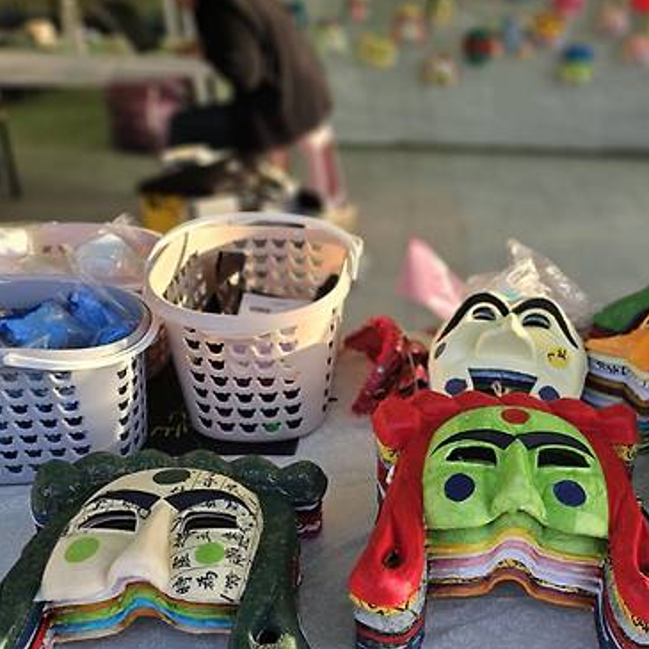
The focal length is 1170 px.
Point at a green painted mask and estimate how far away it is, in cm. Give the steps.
Position in the image: (514, 473)
Edges: (427, 461), (605, 488)
Size in pixels = √((605 - 427)² + (488 - 461)²) = 180 px
True size ≈ 14.1 cm
Depth = focal length · true size / size in pixels = 1170 · 14.1 / 180 = 91.7 cm
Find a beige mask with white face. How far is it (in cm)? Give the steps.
Position in the image: (159, 539)
Edges: (47, 564), (262, 520)
Size in pixels = √((262 - 47)² + (564 - 520)²) = 219 px
True size ≈ 16.8 cm
Depth = focal length · true size / size in pixels = 1170 · 16.8 / 219 = 89.8 cm
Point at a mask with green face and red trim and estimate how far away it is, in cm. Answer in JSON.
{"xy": [514, 523], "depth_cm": 90.4}
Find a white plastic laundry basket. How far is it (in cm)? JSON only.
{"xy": [56, 246], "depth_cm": 119.5}
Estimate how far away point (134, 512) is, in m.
0.910
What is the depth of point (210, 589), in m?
0.874
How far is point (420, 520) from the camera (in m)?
0.899
